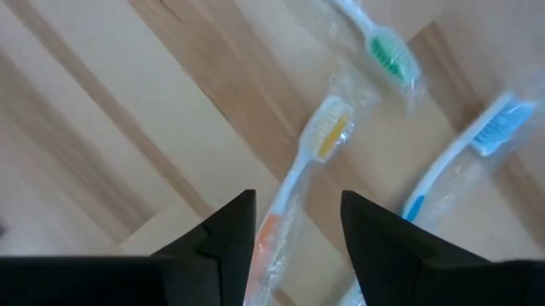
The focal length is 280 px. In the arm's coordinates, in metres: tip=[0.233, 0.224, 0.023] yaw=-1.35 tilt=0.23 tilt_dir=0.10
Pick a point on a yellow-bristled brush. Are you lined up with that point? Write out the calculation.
Yellow-bristled brush: pixel (300, 173)
Where the gripper would land: (291, 183)
Gap right in the image ≈ 0.004 m
Gap up in the image ≈ 0.005 m
Image right, in the arm's axes = (cos(yaw), sin(yaw)) = (cos(-1.35), sin(-1.35)) = (0.219, -0.976)
Image up, in the arm's axes = (-sin(yaw), cos(yaw)) = (0.976, 0.219)
Move = gap right · image right + gap up · image up = 0.004 · (0.219, -0.976) + 0.005 · (0.976, 0.219) = (0.006, -0.003) m
Target = tip + move = (0.233, 0.224) + (0.006, -0.003) = (0.239, 0.221) m
Distance to move = √(0.006² + (-0.003)²) = 0.007 m
Lined up (within 0.02 m)? 0.007 < 0.02, so yes
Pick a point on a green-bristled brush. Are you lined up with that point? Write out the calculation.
Green-bristled brush: pixel (385, 49)
Where the gripper would land: (291, 183)
Gap right in the image ≈ 0.041 m
Gap up in the image ≈ 0.064 m
Image right, in the arm's axes = (cos(yaw), sin(yaw)) = (cos(-1.35), sin(-1.35)) = (0.219, -0.976)
Image up, in the arm's axes = (-sin(yaw), cos(yaw)) = (0.976, 0.219)
Move = gap right · image right + gap up · image up = 0.041 · (0.219, -0.976) + 0.064 · (0.976, 0.219) = (0.071, -0.026) m
Target = tip + move = (0.233, 0.224) + (0.071, -0.026) = (0.304, 0.198) m
Distance to move = √(0.071² + (-0.026)²) = 0.076 m
Lined up (within 0.02 m)? 0.076 ≥ 0.02, so no
